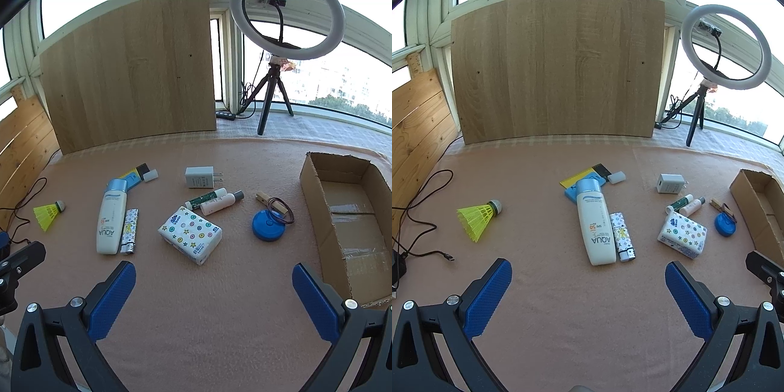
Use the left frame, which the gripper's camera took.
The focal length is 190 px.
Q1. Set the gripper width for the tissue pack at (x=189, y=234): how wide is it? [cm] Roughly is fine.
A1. 8 centimetres.

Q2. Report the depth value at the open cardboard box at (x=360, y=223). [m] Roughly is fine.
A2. 0.26 metres.

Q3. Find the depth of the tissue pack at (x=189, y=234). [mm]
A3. 245 millimetres.

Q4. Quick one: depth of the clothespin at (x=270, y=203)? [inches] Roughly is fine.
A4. 11 inches.

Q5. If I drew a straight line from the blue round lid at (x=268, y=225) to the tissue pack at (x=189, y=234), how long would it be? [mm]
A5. 114 millimetres.

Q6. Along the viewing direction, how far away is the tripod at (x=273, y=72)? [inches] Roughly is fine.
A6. 14 inches.

